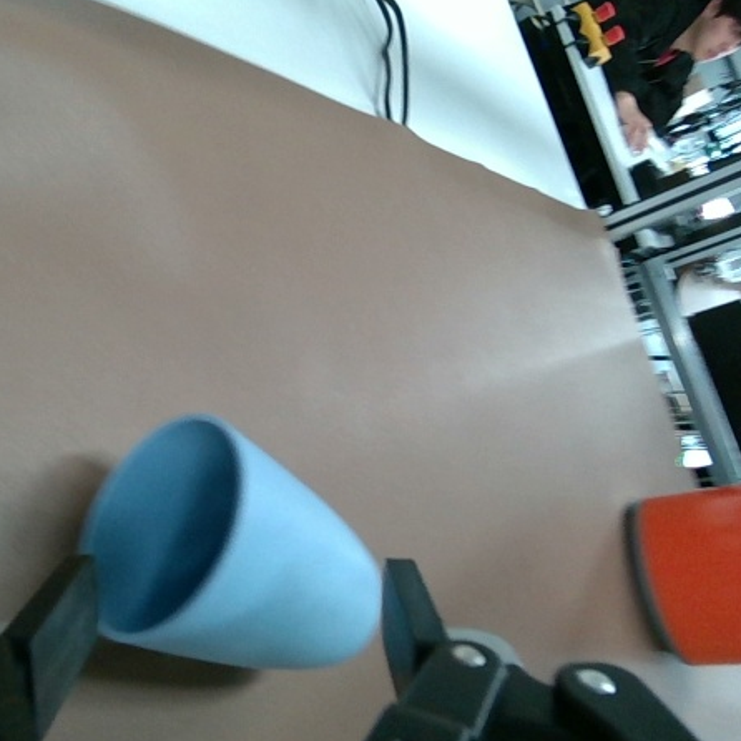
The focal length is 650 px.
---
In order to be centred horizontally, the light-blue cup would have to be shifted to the right.
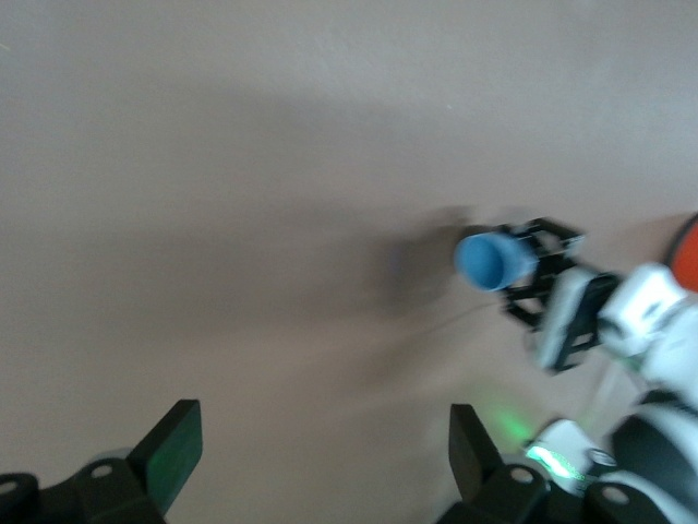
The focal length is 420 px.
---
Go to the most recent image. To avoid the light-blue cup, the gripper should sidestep left.
